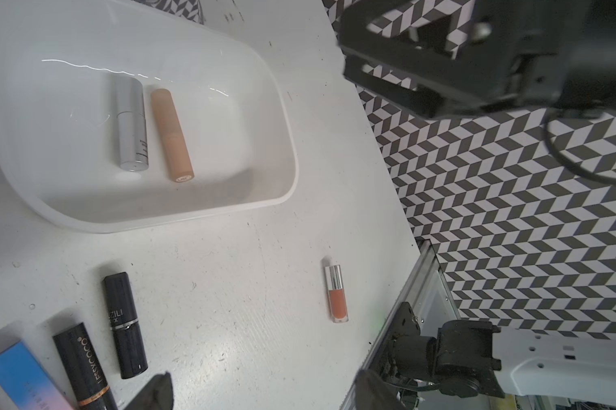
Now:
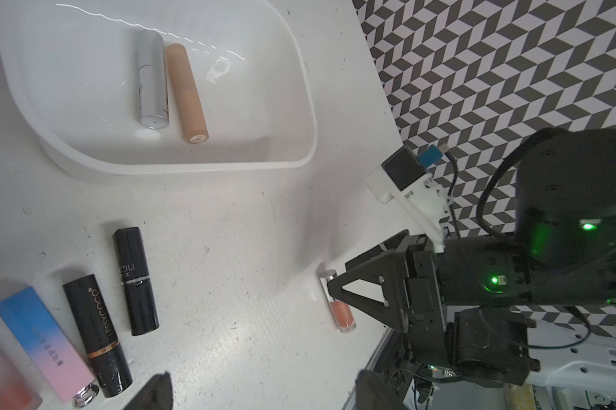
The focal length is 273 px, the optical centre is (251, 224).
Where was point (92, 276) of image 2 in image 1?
[82, 324]
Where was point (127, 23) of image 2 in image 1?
[111, 70]
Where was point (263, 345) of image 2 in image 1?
[250, 374]
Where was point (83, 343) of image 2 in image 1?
[73, 391]
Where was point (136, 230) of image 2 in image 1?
[124, 275]
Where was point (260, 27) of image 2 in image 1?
[241, 67]
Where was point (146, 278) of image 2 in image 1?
[134, 322]
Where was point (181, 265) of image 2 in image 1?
[169, 303]
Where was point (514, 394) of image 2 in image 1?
[497, 400]
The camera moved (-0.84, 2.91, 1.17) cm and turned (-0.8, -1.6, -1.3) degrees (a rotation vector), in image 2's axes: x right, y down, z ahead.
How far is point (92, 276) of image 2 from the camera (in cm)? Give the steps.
Same point in image 1: (82, 324)
Lens distortion: small, but non-square pixels can throw off triangulation
Depth by eye ≈ 19.2 cm
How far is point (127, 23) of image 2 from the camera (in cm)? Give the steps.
Same point in image 1: (111, 70)
Lens distortion: small, but non-square pixels can throw off triangulation
Depth by eye ≈ 25.3 cm
